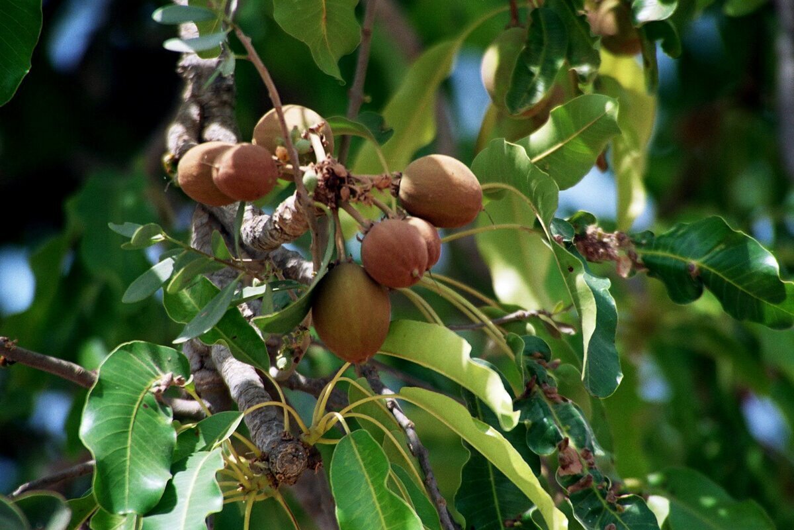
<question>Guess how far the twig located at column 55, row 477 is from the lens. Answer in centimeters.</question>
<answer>Approximately 66.4 centimeters.</answer>
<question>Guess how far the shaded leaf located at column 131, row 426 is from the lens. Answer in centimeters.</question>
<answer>Approximately 61.0 centimeters.</answer>
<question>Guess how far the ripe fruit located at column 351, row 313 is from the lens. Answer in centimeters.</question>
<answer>Approximately 60.8 centimeters.</answer>
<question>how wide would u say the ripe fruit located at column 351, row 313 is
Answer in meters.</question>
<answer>Approximately 0.036 meters.</answer>
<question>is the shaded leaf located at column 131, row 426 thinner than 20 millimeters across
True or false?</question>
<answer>False.</answer>
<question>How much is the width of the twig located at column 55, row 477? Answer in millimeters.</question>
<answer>Approximately 5 millimeters.</answer>
